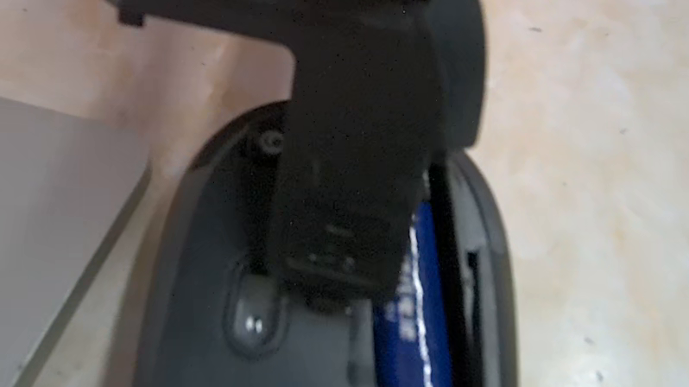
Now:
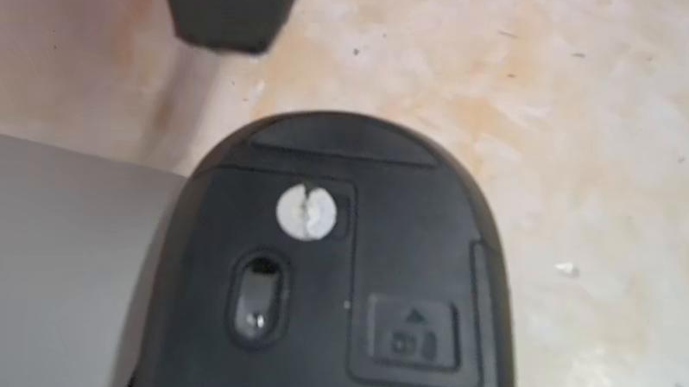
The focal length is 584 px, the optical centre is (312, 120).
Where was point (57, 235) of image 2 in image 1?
[6, 181]
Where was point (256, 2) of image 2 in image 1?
moved
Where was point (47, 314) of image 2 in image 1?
out of view
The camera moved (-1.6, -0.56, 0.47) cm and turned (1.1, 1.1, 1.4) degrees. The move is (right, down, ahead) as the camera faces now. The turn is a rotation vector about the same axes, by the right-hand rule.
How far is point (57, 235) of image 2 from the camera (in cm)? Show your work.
In image 1: (6, 181)
Lens distortion: small
Without the rotation = (6, 181) rotated by (-1.1, -1.1, -1.4) degrees = (-7, 201)
Parallax in x = -7 - 57 = -64 px
Pixels from centre = -7 - 312 = -319 px
Depth = (focal length * move right - pixels from centre * move ahead) / parallax = (584 * (-1.6) - (-319) * 0.47) / (-64) = (-934.4 - (-149.93)) / (-64) = -784.47 / (-64) = 12.3 cm
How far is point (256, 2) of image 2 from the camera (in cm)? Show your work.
In image 1: it moved, so can't triangulate
Estimated depth ~ 8.6 cm
